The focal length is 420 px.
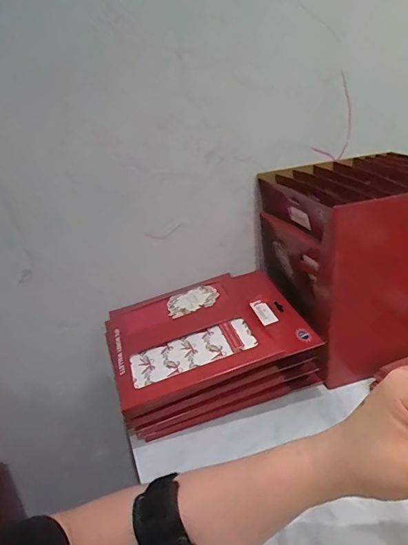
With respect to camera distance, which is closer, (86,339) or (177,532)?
(177,532)

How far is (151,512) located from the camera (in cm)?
31.2

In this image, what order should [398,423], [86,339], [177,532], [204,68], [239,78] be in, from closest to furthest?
1. [398,423]
2. [177,532]
3. [204,68]
4. [239,78]
5. [86,339]

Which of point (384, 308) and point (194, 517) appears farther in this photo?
point (384, 308)

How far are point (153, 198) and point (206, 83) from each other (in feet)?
0.515

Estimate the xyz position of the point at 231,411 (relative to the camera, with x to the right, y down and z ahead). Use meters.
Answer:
(0.034, 0.169, 0.515)

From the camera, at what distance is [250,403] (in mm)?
522

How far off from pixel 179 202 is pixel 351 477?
419 mm

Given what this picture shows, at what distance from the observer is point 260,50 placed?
545 mm

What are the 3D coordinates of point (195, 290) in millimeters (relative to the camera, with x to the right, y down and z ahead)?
(-12, 25, 598)

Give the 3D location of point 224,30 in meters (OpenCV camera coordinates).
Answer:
(0.022, -0.260, 0.454)

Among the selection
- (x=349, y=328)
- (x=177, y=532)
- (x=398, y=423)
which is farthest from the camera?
(x=349, y=328)

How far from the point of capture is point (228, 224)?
0.647 meters

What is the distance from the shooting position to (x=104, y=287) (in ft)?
2.221

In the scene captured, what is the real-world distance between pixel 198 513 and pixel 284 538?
0.116 meters

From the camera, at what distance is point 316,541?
37.1 cm

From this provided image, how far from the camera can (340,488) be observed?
10.86 inches

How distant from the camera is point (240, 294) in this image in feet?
1.932

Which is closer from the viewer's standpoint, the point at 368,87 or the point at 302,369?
the point at 302,369

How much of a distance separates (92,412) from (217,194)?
39.8 centimetres

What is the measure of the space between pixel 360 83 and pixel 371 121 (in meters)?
0.060

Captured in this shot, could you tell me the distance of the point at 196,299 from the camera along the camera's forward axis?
1.901 ft

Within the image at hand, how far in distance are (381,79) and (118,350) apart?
1.865 feet
